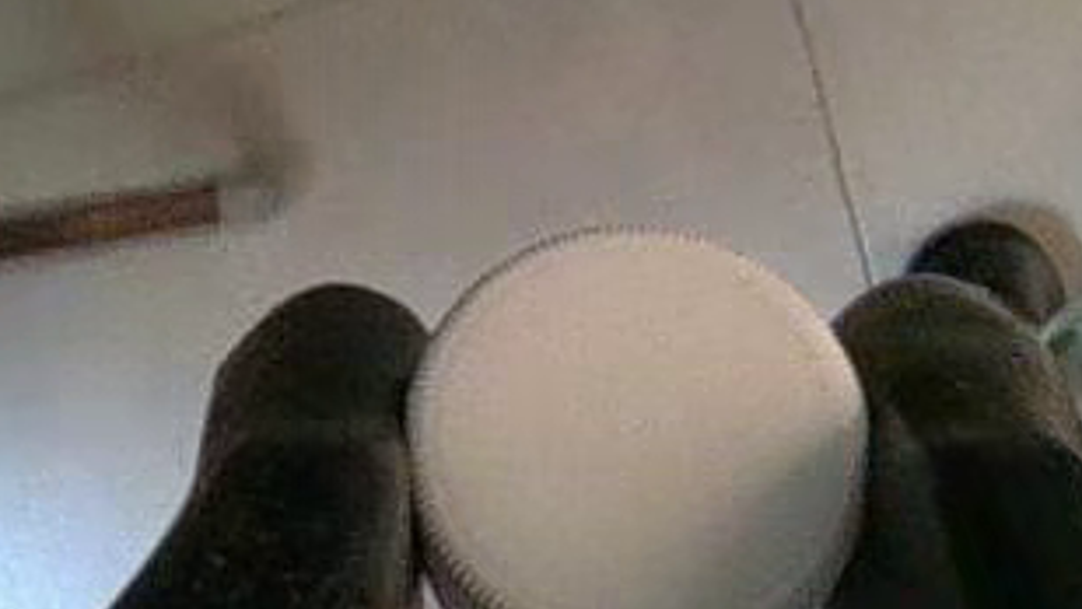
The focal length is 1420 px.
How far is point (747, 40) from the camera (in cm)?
63.2
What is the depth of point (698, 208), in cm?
64.7
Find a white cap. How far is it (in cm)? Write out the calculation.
Position in the image: (635, 414)
Endpoints: (418, 476), (863, 476)
Apparent span = 863 - 418 = 445 px
Actual span ~ 2.6 cm
Distance = focal length * actual span / apparent span = 1420 * 2.6 / 445 = 8.3 cm
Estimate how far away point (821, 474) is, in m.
0.08
